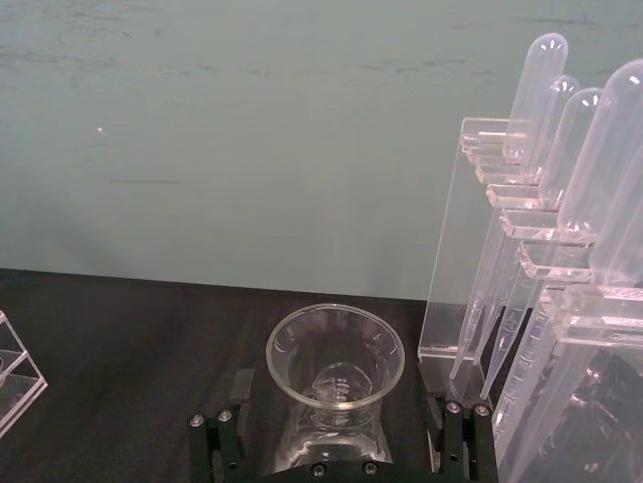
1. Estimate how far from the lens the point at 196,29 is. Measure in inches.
About 20.2 in
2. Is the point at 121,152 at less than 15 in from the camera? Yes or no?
No
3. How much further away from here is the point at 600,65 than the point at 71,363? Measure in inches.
About 6.6 in
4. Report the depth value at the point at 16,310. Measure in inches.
About 14.3 in
